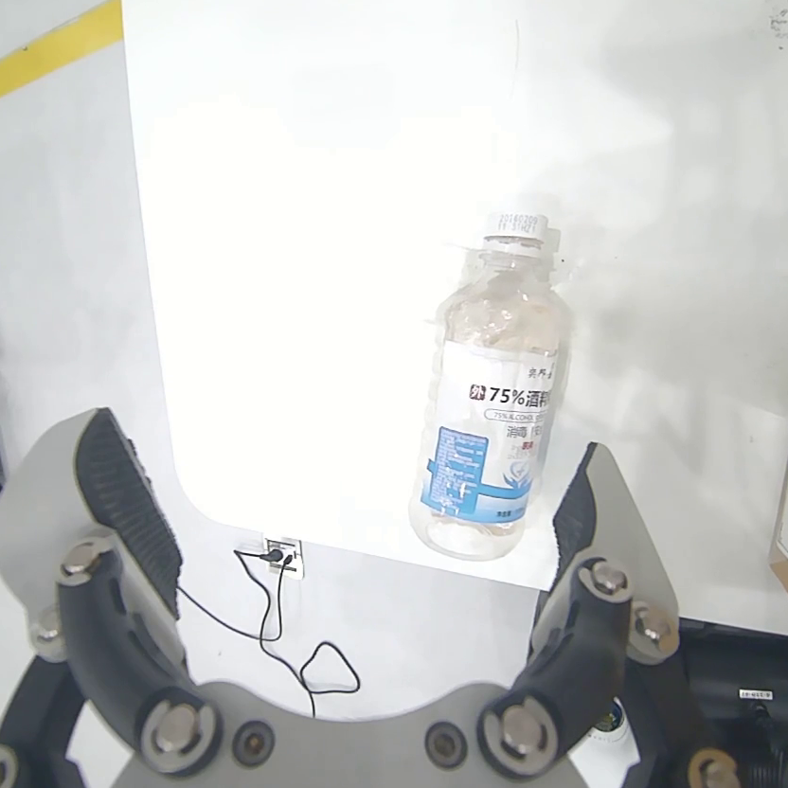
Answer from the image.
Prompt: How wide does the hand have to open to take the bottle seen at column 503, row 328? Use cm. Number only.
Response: 5.8

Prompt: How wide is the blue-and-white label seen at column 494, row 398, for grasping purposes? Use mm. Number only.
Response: 52

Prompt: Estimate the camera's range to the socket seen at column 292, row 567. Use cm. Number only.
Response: 114.3

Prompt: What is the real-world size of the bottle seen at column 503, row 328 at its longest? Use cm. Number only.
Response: 17.7

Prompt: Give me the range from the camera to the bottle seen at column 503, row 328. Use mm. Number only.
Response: 212

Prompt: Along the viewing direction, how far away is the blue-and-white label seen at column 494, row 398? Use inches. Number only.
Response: 8.6

